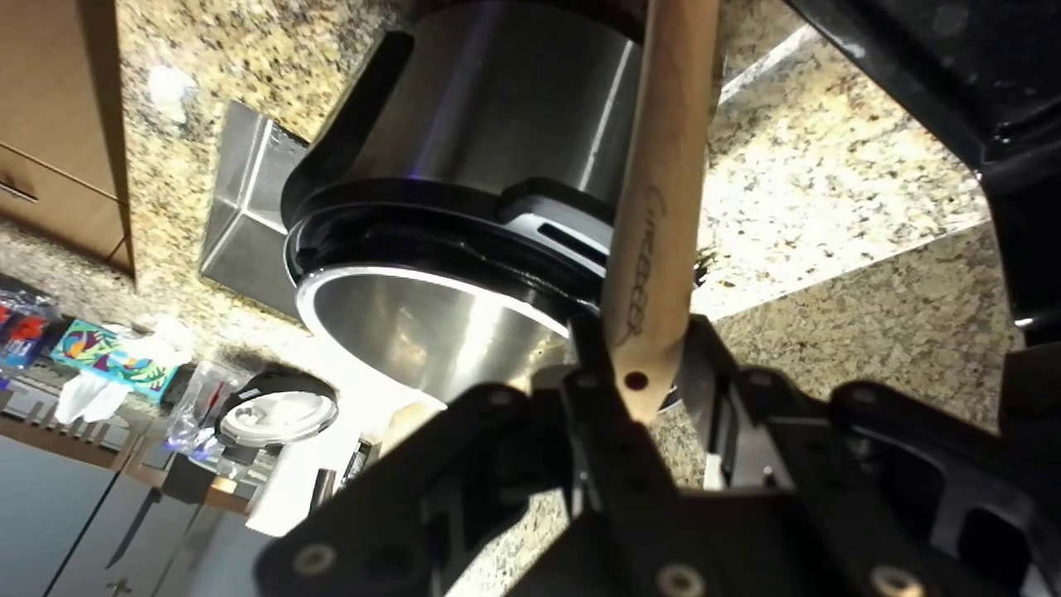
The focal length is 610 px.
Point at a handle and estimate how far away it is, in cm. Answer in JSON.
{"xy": [653, 239], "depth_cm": 15.0}
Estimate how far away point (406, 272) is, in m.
0.28
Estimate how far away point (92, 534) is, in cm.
402.2
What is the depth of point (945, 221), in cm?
44.7
